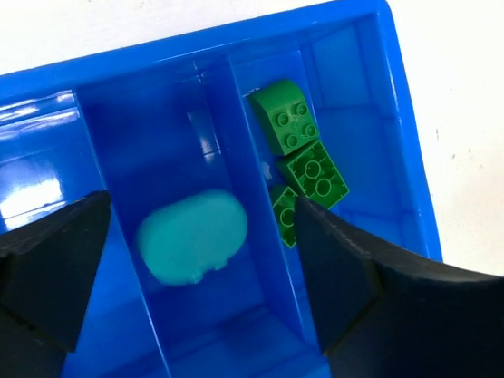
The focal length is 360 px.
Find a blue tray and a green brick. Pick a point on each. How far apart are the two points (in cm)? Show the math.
Blue tray: at (150, 123), depth ≈ 23.7 cm
Green brick: at (279, 105), depth ≈ 24.1 cm
Offset in the image plane ≈ 8.7 cm
Depth offset = 24.1 - 23.7 = 0.4 cm
Distance = sqrt(offset in the image plane^2 + depth offset^2) = sqrt(8.7^2 + 0.4^2) = 8.7 cm
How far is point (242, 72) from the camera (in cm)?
25.3
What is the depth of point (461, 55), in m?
0.32
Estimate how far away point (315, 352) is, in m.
0.20
